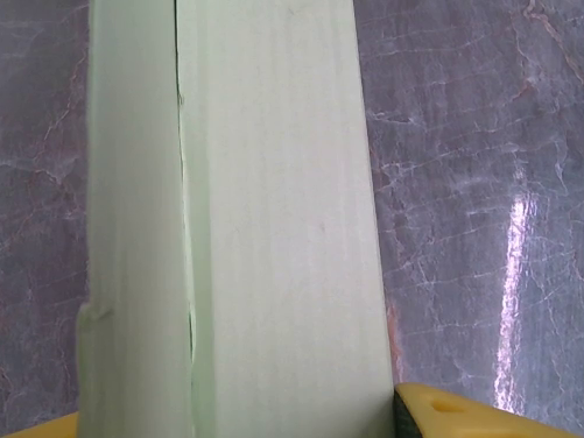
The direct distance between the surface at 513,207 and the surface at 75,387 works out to 19.6 centimeters.
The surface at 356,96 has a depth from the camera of 9.4 centimeters.
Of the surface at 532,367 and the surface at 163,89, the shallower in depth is the surface at 163,89.
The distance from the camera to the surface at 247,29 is 9.1 centimeters.
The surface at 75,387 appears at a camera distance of 17.8 centimeters.
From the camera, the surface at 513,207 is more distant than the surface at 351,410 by 11.9 centimeters.
